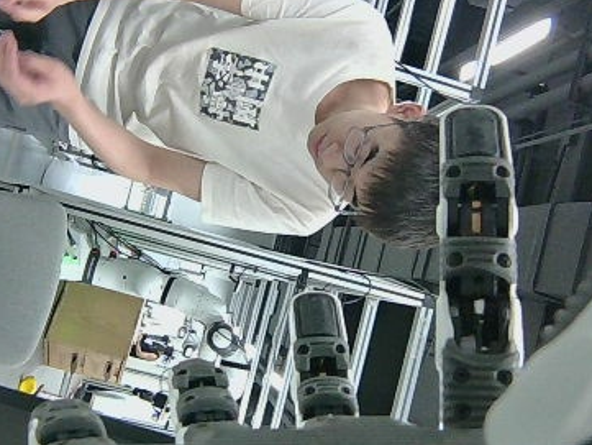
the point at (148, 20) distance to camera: 146 cm
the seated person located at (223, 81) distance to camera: 144 cm
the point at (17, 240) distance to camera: 189 cm
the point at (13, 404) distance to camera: 43 cm
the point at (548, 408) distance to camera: 9 cm
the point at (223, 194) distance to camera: 152 cm
